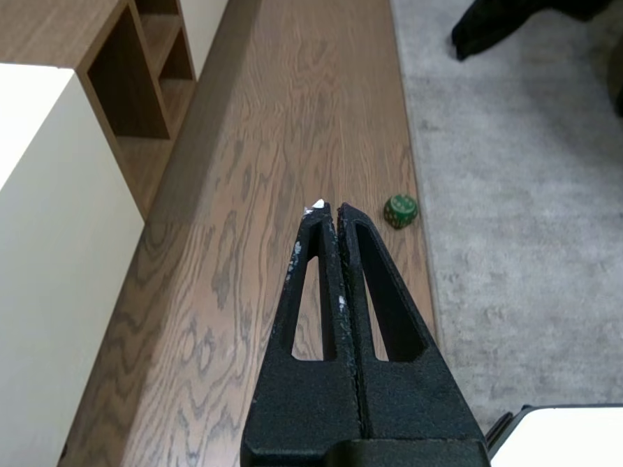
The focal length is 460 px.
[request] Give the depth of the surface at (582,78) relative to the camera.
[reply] Somewhere near 116.9 cm.
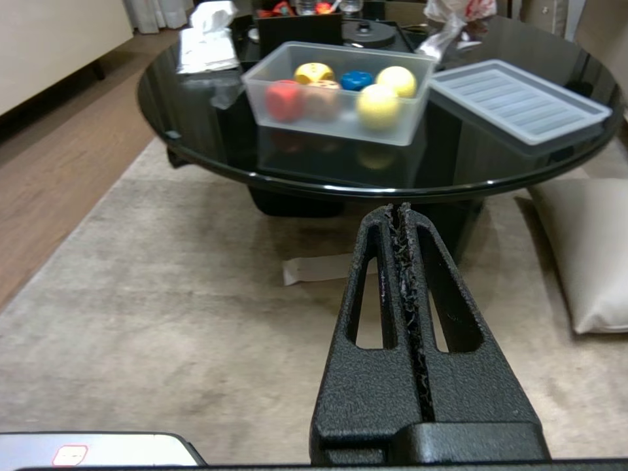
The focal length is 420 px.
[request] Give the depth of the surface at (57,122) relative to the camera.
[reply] Somewhere near 169.2 cm.
